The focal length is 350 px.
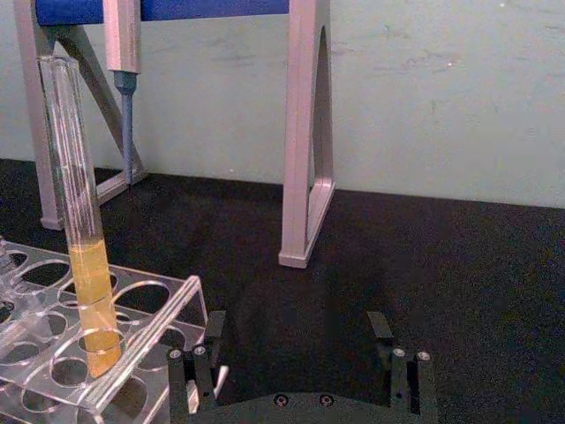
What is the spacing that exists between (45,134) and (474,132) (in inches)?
18.14

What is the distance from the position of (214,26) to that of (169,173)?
0.715 ft

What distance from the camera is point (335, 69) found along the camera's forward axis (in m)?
0.39

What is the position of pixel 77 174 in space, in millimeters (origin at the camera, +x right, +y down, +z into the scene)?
(-108, -20, 183)

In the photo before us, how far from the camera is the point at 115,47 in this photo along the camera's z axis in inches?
11.26

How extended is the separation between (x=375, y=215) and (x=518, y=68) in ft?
0.67

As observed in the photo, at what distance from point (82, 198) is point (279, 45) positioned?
0.30 m

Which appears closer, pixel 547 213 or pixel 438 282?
pixel 438 282

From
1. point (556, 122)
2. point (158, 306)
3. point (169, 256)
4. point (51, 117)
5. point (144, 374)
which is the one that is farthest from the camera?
point (556, 122)

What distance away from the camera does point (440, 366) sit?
221 millimetres

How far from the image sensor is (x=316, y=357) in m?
0.23

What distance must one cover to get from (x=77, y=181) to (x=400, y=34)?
0.34 m

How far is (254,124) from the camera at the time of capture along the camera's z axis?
45.4 cm

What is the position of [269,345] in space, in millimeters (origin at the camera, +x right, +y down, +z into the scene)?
(-7, 93, 242)

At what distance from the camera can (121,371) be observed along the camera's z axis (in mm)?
145

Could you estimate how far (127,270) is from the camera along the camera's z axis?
0.676 ft

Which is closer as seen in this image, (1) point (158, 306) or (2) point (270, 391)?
(2) point (270, 391)

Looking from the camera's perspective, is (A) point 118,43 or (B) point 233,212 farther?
(B) point 233,212

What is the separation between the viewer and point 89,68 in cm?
40.3

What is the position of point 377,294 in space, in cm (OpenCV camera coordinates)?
(7.8, 6.7, 28.1)

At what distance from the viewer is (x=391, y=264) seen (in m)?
0.31

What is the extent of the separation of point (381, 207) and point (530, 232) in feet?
0.49

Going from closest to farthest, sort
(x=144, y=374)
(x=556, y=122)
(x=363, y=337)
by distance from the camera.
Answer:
(x=144, y=374)
(x=363, y=337)
(x=556, y=122)
